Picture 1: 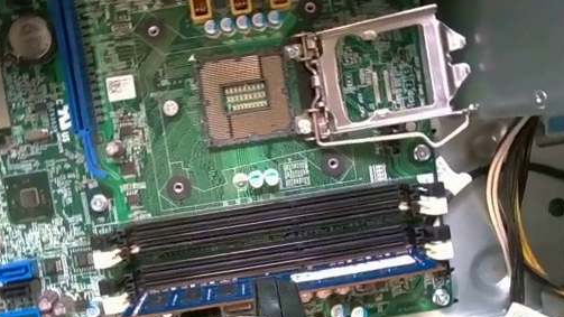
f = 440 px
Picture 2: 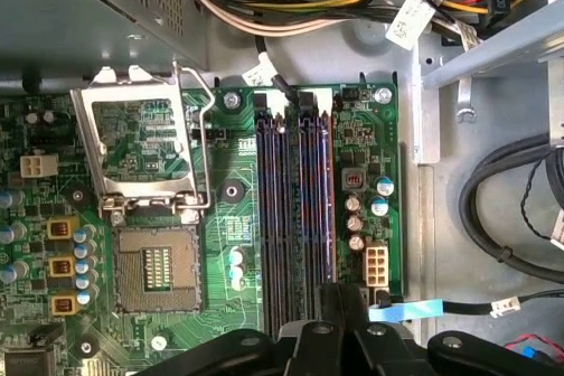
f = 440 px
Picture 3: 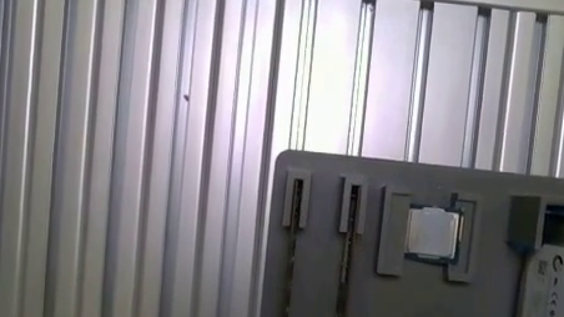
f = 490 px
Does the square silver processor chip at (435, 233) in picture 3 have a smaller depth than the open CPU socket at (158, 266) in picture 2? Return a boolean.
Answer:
False
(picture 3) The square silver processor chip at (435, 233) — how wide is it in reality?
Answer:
3.2 centimetres.
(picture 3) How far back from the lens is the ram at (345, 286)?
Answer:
32.8 centimetres.
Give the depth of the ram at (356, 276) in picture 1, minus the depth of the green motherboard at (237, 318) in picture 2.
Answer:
-3.2 centimetres.
